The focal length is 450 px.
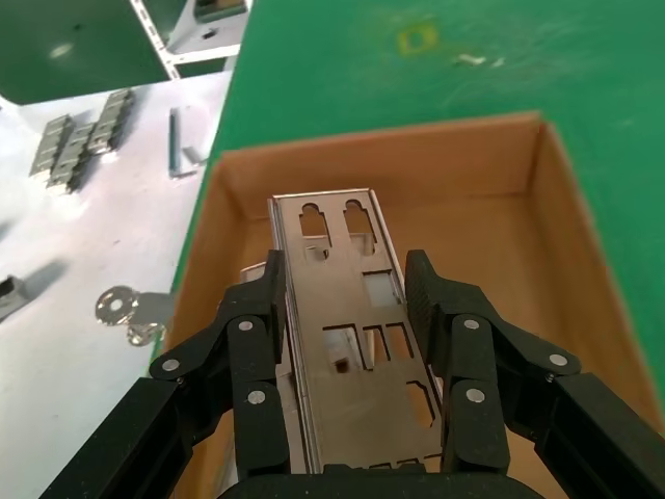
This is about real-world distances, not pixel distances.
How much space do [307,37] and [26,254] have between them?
374mm

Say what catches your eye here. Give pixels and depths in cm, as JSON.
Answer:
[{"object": "cardboard box", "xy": [394, 155], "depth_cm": 24.5}]

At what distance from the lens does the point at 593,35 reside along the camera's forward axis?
34.1cm

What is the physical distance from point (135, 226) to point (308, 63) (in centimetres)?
24.8

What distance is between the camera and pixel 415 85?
1.124 ft

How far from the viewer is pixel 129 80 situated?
1.86 meters

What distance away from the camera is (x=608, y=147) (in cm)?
27.7

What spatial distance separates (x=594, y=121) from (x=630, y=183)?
54mm

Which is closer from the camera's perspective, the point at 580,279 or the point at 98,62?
the point at 580,279

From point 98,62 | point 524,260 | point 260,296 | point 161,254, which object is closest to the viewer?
point 260,296

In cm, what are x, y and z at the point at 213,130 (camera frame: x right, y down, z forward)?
(-14.5, -14.5, 54.8)

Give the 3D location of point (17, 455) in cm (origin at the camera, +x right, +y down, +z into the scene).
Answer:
(-25.1, 16.4, 34.5)

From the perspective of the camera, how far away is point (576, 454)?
96mm

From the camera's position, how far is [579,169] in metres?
0.27

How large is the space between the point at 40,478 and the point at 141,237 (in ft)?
0.75

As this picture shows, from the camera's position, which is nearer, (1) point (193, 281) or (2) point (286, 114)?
(1) point (193, 281)

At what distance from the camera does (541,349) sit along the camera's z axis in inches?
4.43

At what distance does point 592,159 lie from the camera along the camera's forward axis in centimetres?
27.4
